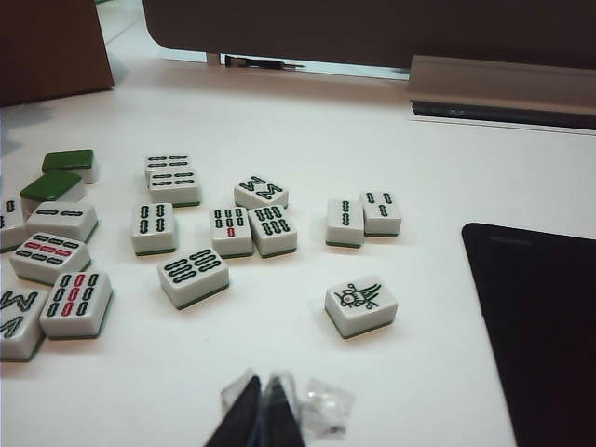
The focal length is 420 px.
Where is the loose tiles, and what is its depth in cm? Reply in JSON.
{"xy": [194, 277], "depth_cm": 30.7}
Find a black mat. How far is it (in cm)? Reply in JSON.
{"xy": [548, 317], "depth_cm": 32.6}
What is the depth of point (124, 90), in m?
0.615
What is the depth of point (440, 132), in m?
0.574
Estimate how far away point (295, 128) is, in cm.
55.6
